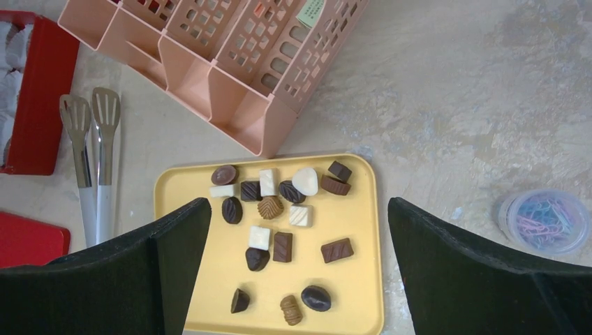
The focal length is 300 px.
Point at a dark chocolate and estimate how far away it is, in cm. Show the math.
Pixel: (315, 296)
Edges: (302, 291), (331, 305)
Size in pixels = sqrt((331 - 302)**2 + (305 - 291)**2) = 32 px
True size ~ 3.6 cm
Distance = focal length * true size / size in pixels = 300 * 3.6 / 32 = 33.8 cm
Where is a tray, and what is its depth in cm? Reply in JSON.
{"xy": [346, 214], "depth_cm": 36.3}
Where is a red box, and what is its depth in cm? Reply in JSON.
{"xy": [52, 56], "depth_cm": 46.8}
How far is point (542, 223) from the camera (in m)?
0.269
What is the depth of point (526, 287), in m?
0.058
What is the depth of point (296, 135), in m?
0.388
